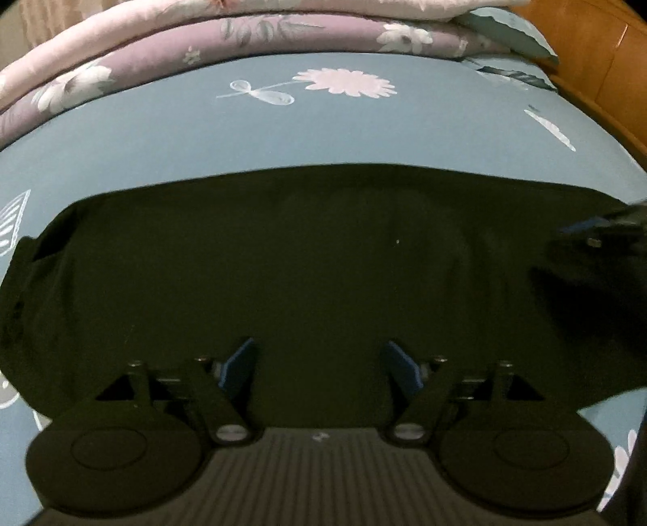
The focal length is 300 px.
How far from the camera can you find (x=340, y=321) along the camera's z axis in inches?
5.95

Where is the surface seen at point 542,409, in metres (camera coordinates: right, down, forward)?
(0.057, 0.035, 0.056)

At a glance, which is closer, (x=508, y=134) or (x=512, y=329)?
(x=512, y=329)

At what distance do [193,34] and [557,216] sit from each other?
67.3cm

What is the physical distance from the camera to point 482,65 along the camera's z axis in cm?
59.3

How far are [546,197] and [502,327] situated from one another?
183 mm

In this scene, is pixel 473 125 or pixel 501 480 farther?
pixel 473 125

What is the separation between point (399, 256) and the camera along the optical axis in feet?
0.590

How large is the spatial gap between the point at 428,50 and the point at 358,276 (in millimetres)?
746

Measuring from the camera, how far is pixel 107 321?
0.469 ft

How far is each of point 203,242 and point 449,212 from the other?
0.566 ft

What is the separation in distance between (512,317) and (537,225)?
0.110 meters

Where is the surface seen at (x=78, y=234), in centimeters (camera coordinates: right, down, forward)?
(-18.5, -2.9, 17.5)

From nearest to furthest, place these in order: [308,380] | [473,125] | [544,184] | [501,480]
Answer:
[501,480] → [308,380] → [544,184] → [473,125]

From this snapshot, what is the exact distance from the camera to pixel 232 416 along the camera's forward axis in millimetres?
67

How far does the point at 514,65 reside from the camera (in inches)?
24.19

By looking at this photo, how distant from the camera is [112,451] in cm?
4.4

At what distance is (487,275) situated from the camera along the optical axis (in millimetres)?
174

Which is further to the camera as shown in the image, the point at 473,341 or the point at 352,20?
the point at 352,20

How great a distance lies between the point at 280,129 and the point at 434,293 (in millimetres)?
221

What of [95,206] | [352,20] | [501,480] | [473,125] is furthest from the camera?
[352,20]

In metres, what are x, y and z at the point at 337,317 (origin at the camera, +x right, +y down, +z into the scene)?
(0.008, 0.023, 0.152)

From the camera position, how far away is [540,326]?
0.503 feet
